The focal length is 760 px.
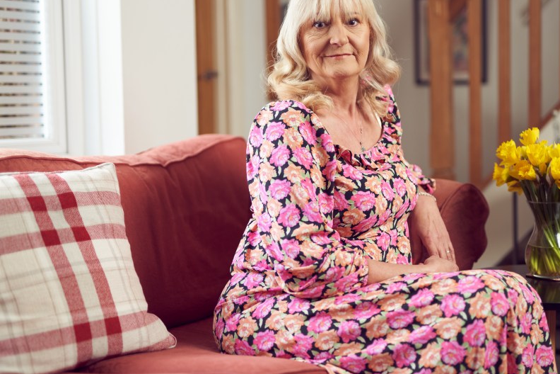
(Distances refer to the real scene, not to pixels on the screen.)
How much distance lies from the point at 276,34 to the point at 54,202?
9.37 feet

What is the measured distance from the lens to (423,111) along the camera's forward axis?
4979 mm

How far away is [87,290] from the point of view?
1.66 metres

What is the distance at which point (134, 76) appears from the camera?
2.69m

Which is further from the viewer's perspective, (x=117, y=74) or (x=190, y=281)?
(x=117, y=74)

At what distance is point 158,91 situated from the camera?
2779 mm

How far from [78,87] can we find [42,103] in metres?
0.14

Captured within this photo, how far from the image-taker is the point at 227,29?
3.97 metres

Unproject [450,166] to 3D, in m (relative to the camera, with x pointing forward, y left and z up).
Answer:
(3.81, -0.86, 0.10)

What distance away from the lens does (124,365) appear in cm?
166

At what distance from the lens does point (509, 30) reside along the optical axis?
3.62m

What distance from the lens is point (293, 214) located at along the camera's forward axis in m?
1.71

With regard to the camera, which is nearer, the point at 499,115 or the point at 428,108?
the point at 499,115

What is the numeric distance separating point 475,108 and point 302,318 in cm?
235

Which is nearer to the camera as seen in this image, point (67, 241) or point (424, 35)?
point (67, 241)

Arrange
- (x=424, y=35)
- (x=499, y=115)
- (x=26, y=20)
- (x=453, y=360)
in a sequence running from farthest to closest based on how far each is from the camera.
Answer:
(x=424, y=35)
(x=499, y=115)
(x=26, y=20)
(x=453, y=360)

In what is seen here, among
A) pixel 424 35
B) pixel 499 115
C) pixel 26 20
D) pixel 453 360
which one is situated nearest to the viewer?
pixel 453 360

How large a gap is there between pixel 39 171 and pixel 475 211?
1.27 metres

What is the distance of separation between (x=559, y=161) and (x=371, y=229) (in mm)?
530

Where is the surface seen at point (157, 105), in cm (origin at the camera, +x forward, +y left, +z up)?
(278, 45, 30)

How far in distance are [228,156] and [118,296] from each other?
29.8 inches

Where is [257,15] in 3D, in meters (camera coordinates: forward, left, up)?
(4.23, 0.13, 0.96)

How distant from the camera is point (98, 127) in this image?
8.94 feet
